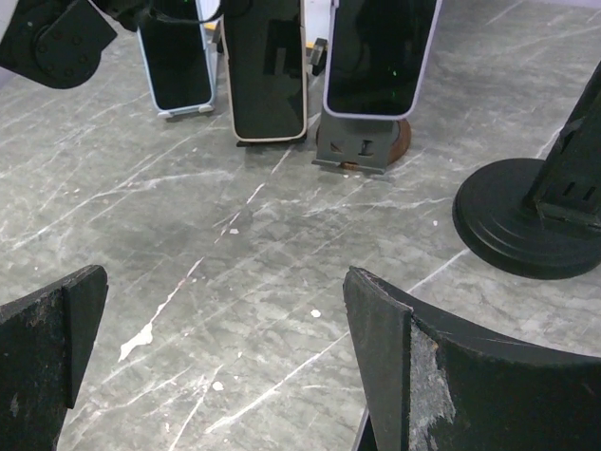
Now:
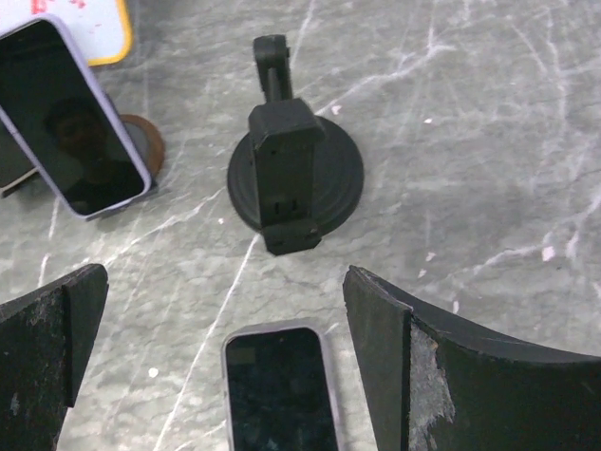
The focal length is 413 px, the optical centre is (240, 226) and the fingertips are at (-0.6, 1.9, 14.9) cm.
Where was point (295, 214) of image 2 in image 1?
[582, 204]
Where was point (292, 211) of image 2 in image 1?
[582, 200]
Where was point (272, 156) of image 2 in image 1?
out of view
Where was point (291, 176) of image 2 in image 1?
out of view
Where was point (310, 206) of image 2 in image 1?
out of view
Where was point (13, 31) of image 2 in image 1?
out of view
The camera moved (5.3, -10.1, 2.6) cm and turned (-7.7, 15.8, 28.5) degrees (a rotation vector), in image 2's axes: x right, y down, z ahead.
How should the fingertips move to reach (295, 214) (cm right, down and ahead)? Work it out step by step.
Match in image 1: (582, 204)
Lens distortion: small
Without the rotation = (582, 204) rotated by (7.7, -15.8, -28.5) degrees = (379, 40)
Parallax in y = 40 - 214 = -174 px
Pixels from centre = 40 - 226 = -186 px
Depth = (focal length * move down - pixels from centre * move ahead) / parallax = (413 * (-10.1) - (-186) * 2.6) / (-174) = (-4171.3 - (-483.6)) / (-174) = -3687.7 / (-174) = 21.2 cm
Right of the camera = (x - centre x) * depth / focal length = (295 - 240) * 21.2 / 413 = 2.8 cm
Down from the camera = (y - centre y) * depth / focal length = (214 - 226) * 21.2 / 413 = -0.6 cm
From the fingertips = (right, down, depth) - fingertips = (2.8, -0.6, 21.2) - (-0.6, 1.9, 14.9) = (3.4, -2.5, 6.3) cm
Between the fingers? no
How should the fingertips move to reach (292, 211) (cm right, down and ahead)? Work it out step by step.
Match in image 1: (582, 200)
Lens distortion: small
Without the rotation = (582, 200) rotated by (7.7, -15.8, -28.5) degrees = (378, 37)
Parallax in y = 37 - 211 = -174 px
Pixels from centre = 37 - 226 = -189 px
Depth = (focal length * move down - pixels from centre * move ahead) / parallax = (413 * (-10.1) - (-189) * 2.6) / (-174) = (-4171.3 - (-491.4)) / (-174) = -3679.9 / (-174) = 21.1 cm
Right of the camera = (x - centre x) * depth / focal length = (292 - 240) * 21.1 / 413 = 2.7 cm
Down from the camera = (y - centre y) * depth / focal length = (211 - 226) * 21.1 / 413 = -0.8 cm
From the fingertips = (right, down, depth) - fingertips = (2.7, -0.8, 21.1) - (-0.6, 1.9, 14.9) = (3.3, -2.7, 6.2) cm
Between the fingers? no
